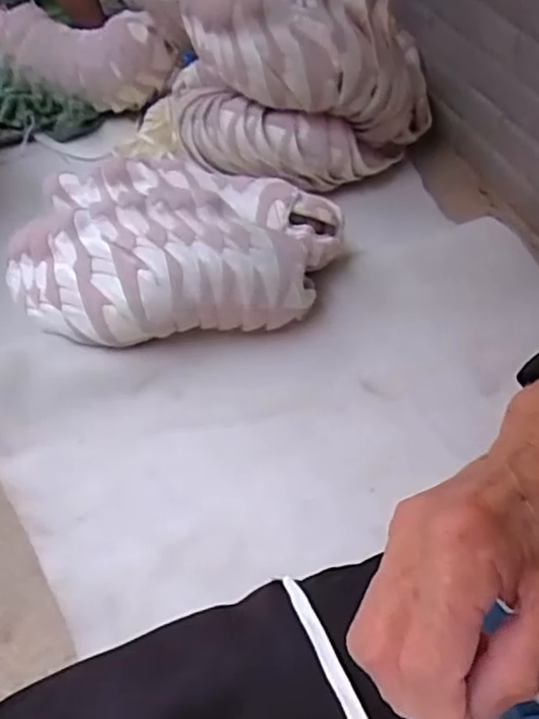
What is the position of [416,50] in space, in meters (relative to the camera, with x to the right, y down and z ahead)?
(0.282, -0.586, 1.293)

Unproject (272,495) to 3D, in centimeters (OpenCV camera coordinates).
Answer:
(0.5, 15.7, 78.8)

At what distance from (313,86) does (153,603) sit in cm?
80.1

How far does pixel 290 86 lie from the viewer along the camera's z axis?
1.100 m

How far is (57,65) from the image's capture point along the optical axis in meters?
1.377

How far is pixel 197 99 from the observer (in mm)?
1276

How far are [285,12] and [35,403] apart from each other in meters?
0.707

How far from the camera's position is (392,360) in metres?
0.938

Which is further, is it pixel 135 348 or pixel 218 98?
pixel 218 98

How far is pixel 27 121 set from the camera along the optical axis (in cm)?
144.6

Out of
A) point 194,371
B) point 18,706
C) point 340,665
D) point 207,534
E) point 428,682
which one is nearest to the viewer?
point 428,682

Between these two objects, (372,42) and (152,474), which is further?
(372,42)

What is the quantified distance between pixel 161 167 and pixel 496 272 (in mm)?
531

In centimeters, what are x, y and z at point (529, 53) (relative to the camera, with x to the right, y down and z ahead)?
(39.0, -45.6, 99.3)

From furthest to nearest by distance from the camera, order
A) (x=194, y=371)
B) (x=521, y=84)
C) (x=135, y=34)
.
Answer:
1. (x=135, y=34)
2. (x=521, y=84)
3. (x=194, y=371)

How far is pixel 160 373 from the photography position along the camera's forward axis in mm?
931

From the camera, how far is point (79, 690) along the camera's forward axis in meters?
0.478

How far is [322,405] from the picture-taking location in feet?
2.897

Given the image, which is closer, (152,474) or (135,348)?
(152,474)

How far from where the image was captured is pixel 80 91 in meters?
1.427

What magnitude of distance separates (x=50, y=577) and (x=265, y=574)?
22.9cm

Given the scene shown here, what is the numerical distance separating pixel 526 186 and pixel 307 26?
42.9cm

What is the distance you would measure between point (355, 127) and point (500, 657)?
3.565 feet
